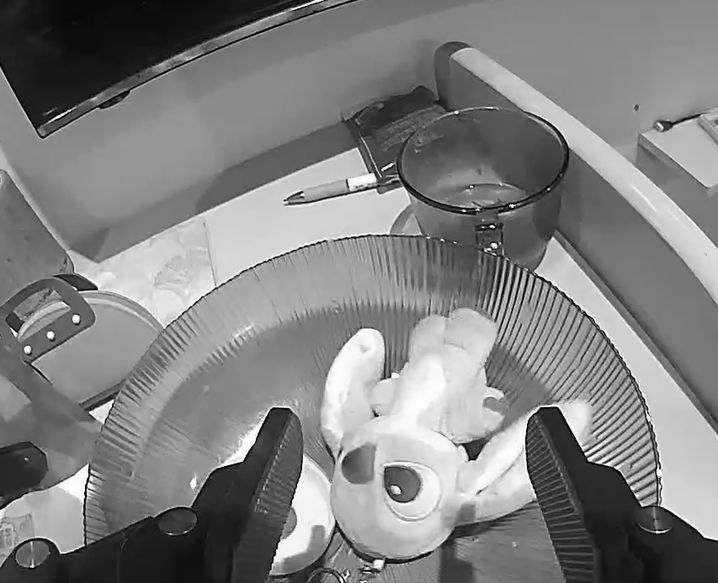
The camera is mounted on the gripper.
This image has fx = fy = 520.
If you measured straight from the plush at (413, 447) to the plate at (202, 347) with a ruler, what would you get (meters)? 0.138
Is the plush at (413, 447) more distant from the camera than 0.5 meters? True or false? false
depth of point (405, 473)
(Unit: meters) 0.219
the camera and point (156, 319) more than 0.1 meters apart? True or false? true
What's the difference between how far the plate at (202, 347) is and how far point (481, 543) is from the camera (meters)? 0.057
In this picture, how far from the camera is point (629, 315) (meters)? 0.302
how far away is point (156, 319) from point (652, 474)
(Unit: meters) 0.318
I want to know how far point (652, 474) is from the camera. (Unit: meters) 0.175
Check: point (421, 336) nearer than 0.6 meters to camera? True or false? true
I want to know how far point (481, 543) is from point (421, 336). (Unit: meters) 0.114
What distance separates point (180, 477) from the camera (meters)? 0.275
